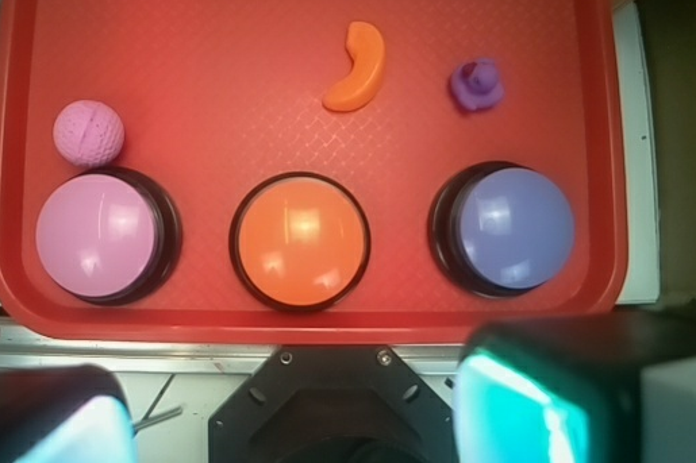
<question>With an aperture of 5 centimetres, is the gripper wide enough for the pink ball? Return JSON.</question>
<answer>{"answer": true}</answer>
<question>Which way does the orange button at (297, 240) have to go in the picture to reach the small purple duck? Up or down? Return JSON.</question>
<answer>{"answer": "up"}</answer>
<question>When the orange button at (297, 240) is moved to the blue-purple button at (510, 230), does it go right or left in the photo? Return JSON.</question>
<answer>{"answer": "right"}</answer>
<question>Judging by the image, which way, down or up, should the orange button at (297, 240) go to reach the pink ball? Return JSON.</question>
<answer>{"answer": "up"}</answer>
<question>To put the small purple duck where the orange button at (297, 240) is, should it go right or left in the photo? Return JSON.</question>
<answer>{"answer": "left"}</answer>
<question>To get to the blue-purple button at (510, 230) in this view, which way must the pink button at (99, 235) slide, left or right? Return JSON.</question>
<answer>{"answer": "right"}</answer>
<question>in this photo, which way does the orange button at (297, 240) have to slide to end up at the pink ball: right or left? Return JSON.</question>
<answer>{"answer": "left"}</answer>
